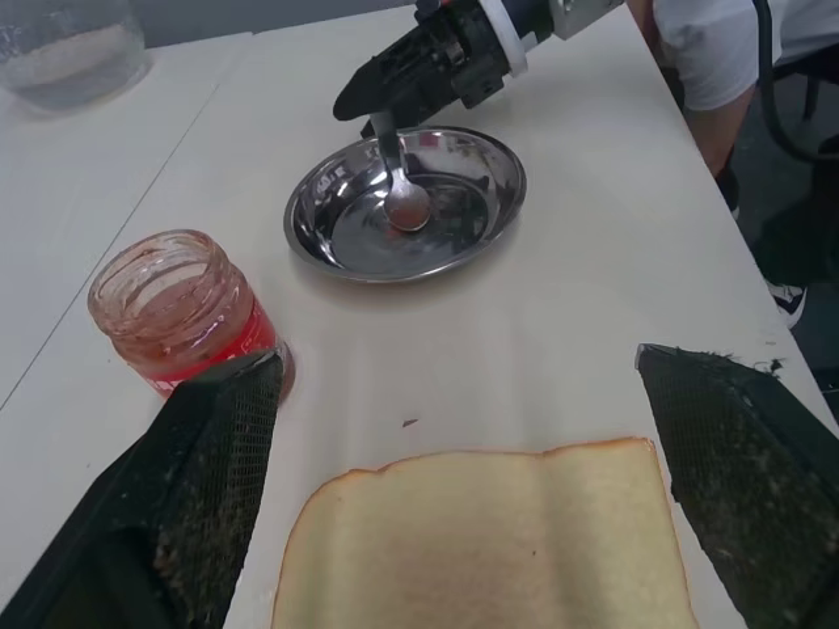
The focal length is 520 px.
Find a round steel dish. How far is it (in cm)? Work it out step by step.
Position in the image: (338, 229)
Opposite edges: (286, 235), (525, 176)
Span in the image = √((525 − 286)² + (235 − 176)²) = 246 px
Actual span ≈ 14.1 cm
Depth = focal length × actual span / span in the image = 520 × 14.1 / 246 = 29.8 cm
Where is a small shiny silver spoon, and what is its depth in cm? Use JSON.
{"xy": [409, 202], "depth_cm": 31.6}
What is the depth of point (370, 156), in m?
0.340
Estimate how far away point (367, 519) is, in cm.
19.8
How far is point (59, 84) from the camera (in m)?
0.550
